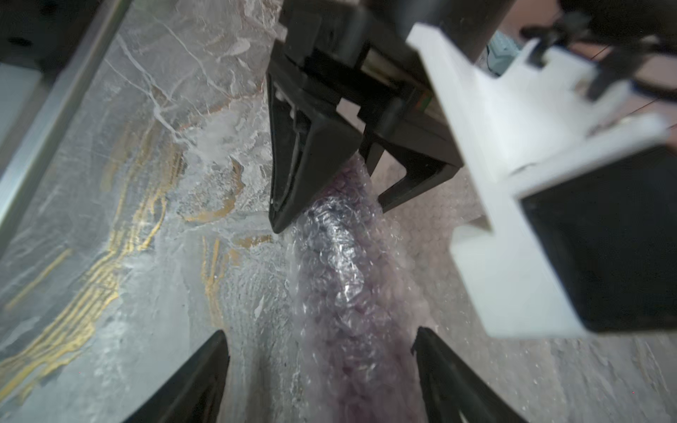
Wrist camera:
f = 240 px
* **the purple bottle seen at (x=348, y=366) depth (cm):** 9
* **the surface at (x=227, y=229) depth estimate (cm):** 15
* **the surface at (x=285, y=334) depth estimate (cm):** 14
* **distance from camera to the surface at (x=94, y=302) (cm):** 12
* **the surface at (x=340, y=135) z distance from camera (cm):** 9
